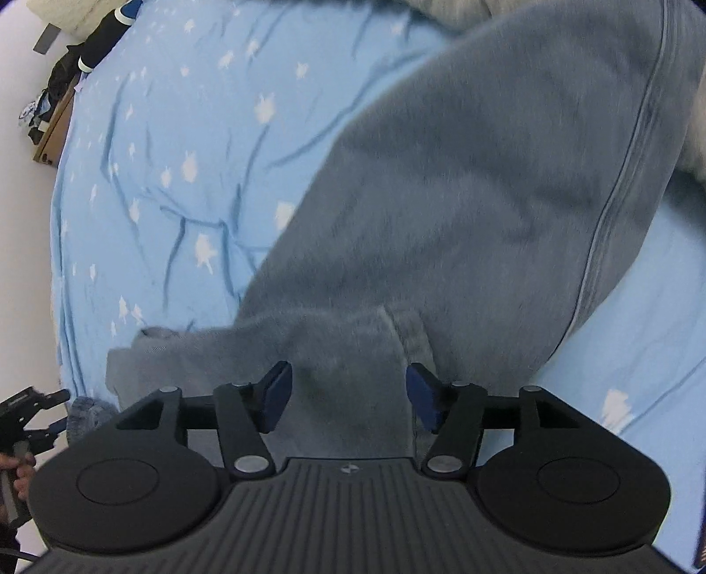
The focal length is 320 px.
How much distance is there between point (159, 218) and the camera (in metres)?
0.35

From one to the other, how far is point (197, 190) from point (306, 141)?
14.1cm

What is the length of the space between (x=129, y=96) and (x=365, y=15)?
0.53 m

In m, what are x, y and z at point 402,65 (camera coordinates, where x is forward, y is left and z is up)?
(0.236, -0.045, 0.195)

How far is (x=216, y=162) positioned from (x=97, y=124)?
569mm

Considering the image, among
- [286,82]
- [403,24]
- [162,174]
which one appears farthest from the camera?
[162,174]

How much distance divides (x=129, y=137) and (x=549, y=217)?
0.60 meters

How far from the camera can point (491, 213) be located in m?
0.16

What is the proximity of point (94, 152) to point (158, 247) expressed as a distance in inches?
17.27

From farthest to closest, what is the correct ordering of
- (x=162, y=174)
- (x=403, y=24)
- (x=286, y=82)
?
(x=162, y=174) > (x=286, y=82) > (x=403, y=24)

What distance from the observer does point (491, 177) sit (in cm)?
15.6

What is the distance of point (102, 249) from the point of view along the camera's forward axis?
0.41 m

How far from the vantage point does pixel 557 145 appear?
0.14m

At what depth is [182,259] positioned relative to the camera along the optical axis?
319 mm

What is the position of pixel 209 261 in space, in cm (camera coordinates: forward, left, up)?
(30.1, 13.9, 2.7)

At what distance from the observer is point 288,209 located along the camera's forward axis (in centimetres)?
26.6

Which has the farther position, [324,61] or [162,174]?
[162,174]

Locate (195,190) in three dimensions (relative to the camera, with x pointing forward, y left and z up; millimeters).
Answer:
(322, 171, 108)

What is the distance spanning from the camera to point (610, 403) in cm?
15.9

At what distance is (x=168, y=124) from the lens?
0.38m

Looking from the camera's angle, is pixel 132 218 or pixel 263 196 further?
pixel 132 218

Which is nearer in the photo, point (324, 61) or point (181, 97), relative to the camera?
point (324, 61)

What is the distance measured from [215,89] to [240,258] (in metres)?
0.25
